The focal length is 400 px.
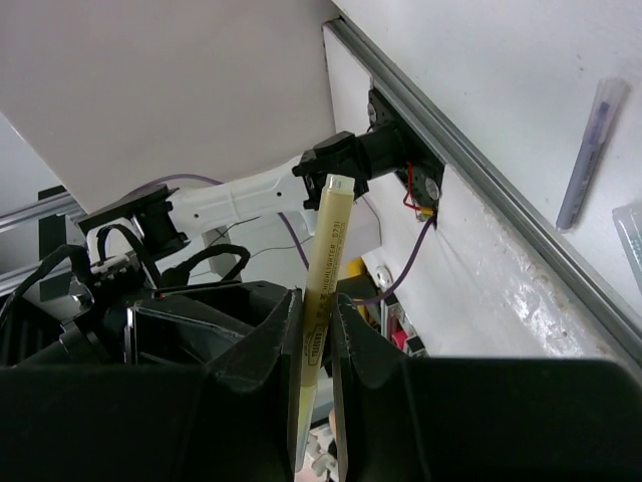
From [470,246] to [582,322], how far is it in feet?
0.525

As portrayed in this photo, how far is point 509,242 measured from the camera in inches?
15.43

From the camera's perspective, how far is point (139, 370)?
0.033 m

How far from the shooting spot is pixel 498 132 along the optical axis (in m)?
0.345

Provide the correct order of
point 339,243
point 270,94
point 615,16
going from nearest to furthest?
point 339,243 → point 615,16 → point 270,94

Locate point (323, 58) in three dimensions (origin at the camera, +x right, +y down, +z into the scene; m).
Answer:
(0.011, -0.340, 0.741)

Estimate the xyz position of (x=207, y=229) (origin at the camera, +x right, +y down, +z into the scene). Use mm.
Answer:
(-150, -14, 538)

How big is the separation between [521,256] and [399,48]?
0.894ft

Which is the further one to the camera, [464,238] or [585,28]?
[464,238]

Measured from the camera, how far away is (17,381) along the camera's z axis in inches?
1.29

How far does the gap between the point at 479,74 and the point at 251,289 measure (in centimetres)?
27.9

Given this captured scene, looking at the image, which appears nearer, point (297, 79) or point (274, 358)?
point (274, 358)

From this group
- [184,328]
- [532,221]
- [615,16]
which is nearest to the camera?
[184,328]

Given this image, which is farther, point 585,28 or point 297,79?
point 297,79

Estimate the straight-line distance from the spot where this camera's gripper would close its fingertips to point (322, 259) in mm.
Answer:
25

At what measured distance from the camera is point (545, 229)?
336mm

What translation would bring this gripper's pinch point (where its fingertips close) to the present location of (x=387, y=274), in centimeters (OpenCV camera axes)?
(15.7, 5.8, 73.8)

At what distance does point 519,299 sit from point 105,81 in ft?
2.186

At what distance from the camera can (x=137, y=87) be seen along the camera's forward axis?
0.647 metres

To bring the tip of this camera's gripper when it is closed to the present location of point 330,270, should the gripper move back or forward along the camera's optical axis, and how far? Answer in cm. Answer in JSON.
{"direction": "back", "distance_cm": 1.8}

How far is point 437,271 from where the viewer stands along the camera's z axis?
0.607m

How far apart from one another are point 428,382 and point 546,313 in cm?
40.6

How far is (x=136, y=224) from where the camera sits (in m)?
0.524

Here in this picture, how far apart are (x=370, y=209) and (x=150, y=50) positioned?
48.1 cm

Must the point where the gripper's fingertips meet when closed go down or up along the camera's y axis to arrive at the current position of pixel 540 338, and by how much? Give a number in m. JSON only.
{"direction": "down", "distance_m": 0.081}

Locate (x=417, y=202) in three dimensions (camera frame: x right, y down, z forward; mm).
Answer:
(143, -53, 566)

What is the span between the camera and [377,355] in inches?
3.17
